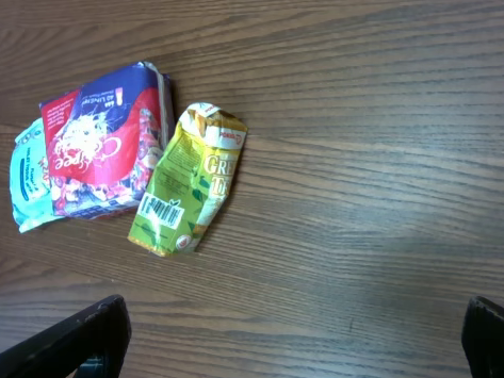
Which way, left or right in the camera's view, would the pale green packet located at (189, 184) move if kicked on the side turned toward the teal packet located at (28, 184)?
A: right
B: left

A

To get rid of the teal packet located at (28, 184) with a single half-width crop, which side should I cut away, left or right?
A: right
B: left

B

